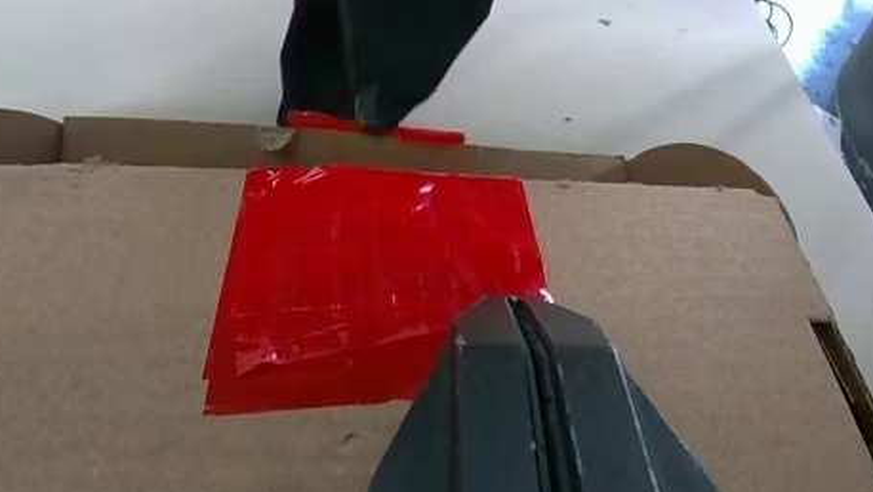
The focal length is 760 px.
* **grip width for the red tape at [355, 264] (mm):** 47
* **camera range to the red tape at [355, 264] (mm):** 114
